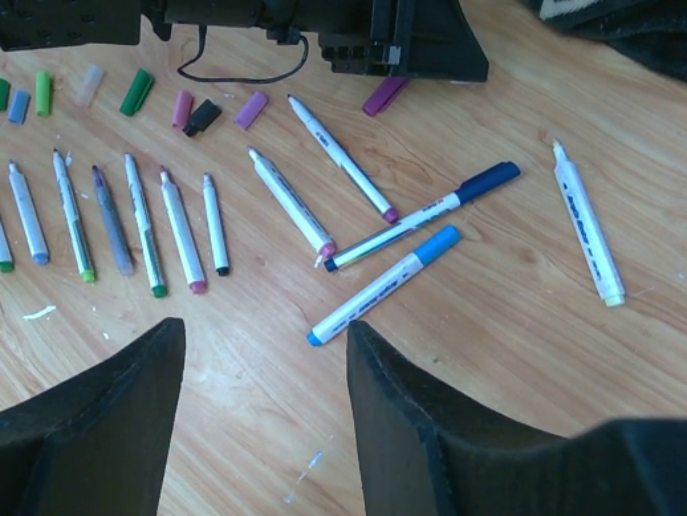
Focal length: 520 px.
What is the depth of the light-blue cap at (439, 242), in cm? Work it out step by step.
True size: about 3.1 cm
Endpoints: (419, 258), (457, 230)
Size in the image = sqrt((457 - 419)^2 + (258 - 230)^2) = 47 px
Distance from the camera = focal length * true size / size in the image = 520 * 3.1 / 47 = 34.3 cm
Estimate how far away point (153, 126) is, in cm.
44.0
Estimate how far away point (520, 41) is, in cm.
35.9
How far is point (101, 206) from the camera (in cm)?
42.7
